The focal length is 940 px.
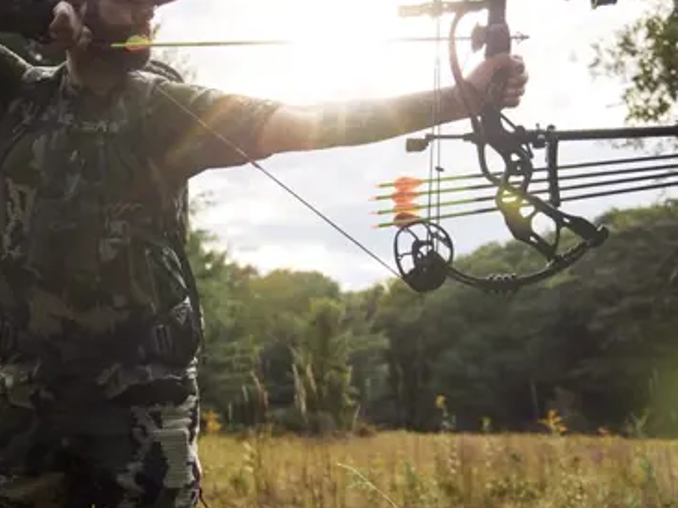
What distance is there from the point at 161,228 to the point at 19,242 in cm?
37

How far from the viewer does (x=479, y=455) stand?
919 cm

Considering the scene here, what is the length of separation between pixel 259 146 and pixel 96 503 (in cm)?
98

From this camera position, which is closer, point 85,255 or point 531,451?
point 85,255

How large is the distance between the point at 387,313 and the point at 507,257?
6.61 meters

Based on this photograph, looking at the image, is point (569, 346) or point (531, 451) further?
point (569, 346)

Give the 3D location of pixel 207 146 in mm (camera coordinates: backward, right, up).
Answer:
(-2381, -337, 275)

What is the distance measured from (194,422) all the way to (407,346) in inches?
1752

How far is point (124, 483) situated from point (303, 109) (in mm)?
995

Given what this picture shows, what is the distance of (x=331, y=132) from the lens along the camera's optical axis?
2184 mm

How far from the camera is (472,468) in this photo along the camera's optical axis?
8008 millimetres

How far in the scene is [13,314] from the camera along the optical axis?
2.35 meters

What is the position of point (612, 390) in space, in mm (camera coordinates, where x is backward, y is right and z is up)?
(-39427, 11174, -5552)

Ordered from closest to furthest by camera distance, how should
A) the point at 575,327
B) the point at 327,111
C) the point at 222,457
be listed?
1. the point at 327,111
2. the point at 222,457
3. the point at 575,327

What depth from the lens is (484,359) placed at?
43671 mm

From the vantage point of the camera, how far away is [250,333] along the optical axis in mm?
16788

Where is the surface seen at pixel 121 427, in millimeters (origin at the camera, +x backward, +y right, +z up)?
(-2296, -531, -421)

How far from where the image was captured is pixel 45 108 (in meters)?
2.49

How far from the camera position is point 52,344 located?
2324 millimetres

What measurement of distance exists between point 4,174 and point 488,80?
1272 millimetres

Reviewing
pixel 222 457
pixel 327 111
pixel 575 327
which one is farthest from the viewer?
pixel 575 327

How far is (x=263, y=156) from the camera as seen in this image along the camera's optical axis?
2.33 m

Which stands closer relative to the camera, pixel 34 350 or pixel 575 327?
pixel 34 350
